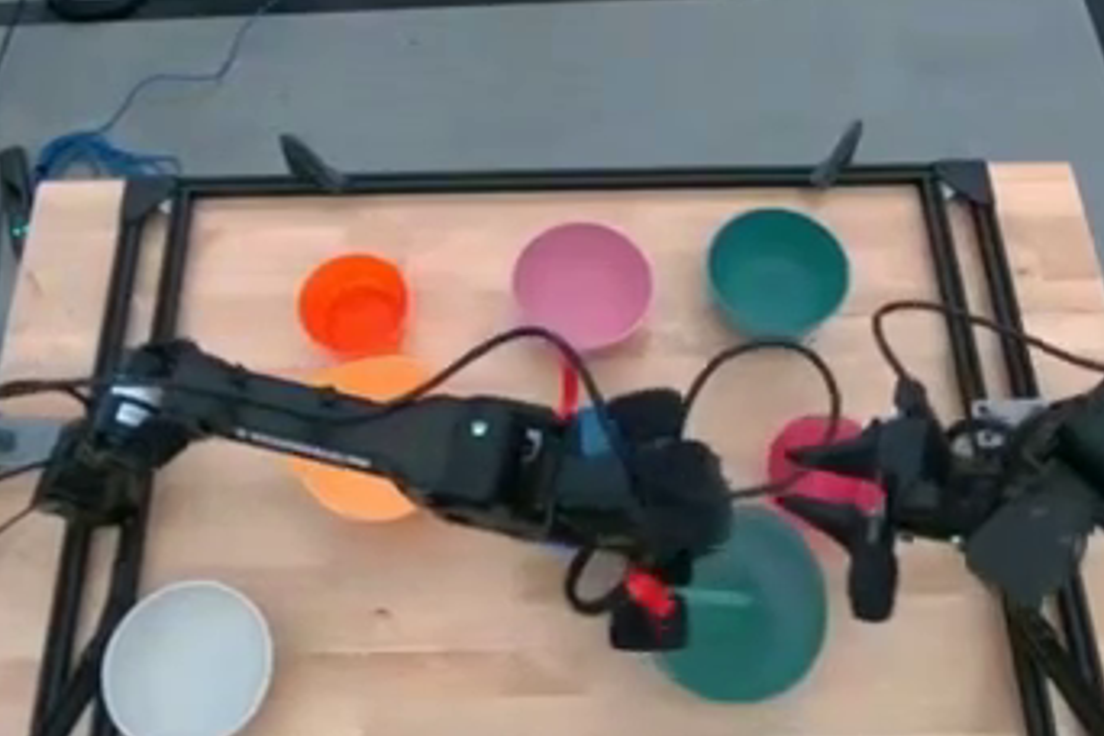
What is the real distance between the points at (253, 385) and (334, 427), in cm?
6.0
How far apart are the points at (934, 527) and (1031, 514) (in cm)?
10.4
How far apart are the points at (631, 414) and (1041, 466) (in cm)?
28.1
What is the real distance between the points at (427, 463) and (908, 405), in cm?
37.9
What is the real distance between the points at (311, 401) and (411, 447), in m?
0.072
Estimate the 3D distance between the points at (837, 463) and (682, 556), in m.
0.159
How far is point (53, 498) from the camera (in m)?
0.909
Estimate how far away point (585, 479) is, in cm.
61.5
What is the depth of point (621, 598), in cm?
73.0
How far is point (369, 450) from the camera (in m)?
0.631
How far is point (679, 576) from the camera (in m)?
0.735
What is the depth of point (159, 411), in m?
0.641
